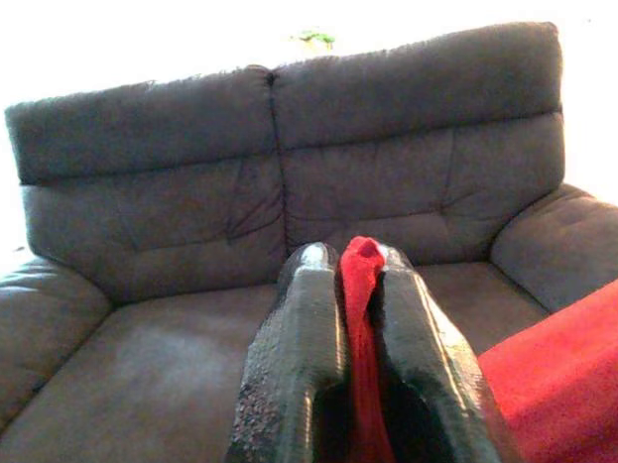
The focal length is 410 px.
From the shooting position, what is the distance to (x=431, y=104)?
0.91m

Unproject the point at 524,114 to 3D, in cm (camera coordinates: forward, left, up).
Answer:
(91.7, -50.0, 27.2)

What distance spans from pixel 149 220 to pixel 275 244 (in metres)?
0.30

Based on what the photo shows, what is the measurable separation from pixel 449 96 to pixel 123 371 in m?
0.88

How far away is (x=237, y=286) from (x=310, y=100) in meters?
0.46

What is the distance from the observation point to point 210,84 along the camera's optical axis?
0.92m

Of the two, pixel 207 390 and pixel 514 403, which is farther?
pixel 207 390

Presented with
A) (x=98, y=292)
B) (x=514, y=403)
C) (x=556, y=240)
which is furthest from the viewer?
(x=98, y=292)

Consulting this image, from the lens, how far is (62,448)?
59.6cm

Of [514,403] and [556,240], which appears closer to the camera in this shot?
[514,403]

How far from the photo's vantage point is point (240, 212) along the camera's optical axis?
3.109ft

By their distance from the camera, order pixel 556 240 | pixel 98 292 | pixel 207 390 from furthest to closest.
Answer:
pixel 98 292 → pixel 556 240 → pixel 207 390

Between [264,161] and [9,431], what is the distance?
68.5 centimetres

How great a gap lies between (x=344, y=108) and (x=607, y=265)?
0.60 meters

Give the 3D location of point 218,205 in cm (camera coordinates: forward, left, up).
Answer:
(94.6, 21.1, 6.1)

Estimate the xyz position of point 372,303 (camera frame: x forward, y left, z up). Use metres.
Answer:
(0.071, -0.011, -0.013)

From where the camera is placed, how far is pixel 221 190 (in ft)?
3.10

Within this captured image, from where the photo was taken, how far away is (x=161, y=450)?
1.895 feet

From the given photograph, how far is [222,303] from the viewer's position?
2.885ft

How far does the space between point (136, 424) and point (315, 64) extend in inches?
31.49

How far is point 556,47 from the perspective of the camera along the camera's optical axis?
90.3 centimetres

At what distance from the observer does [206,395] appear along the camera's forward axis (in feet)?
2.10

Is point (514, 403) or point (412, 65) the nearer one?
point (514, 403)
